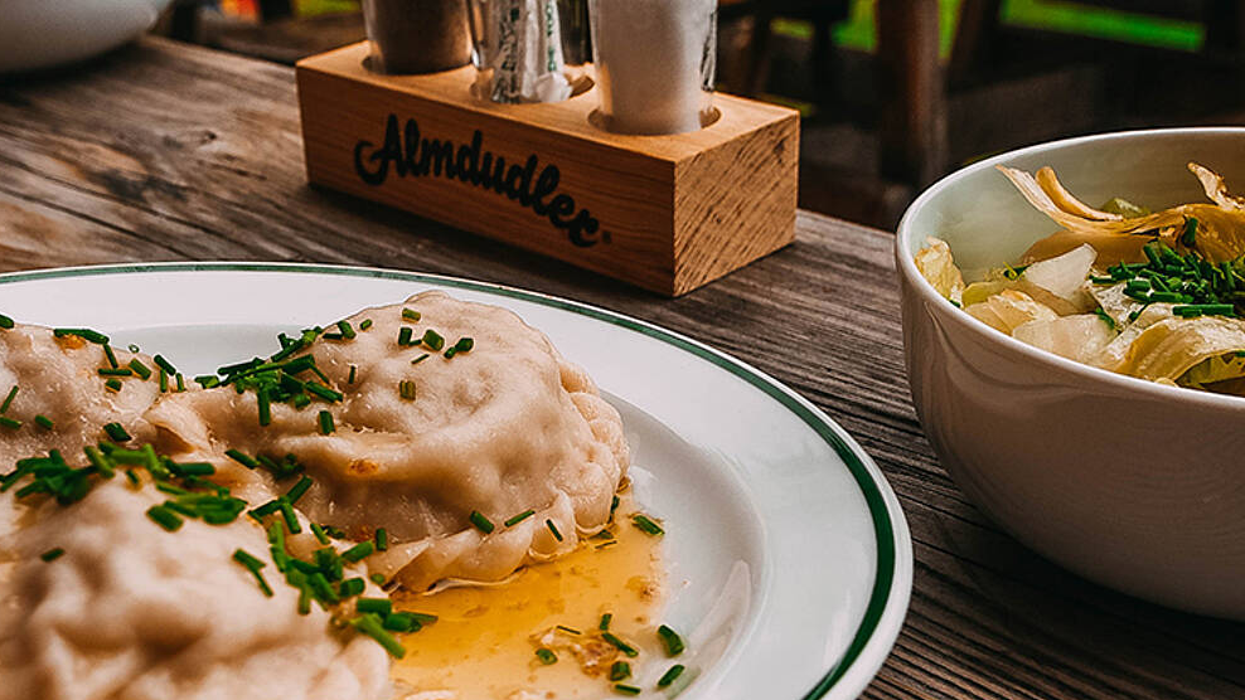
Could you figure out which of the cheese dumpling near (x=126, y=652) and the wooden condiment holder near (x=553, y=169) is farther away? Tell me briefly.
The wooden condiment holder is farther.

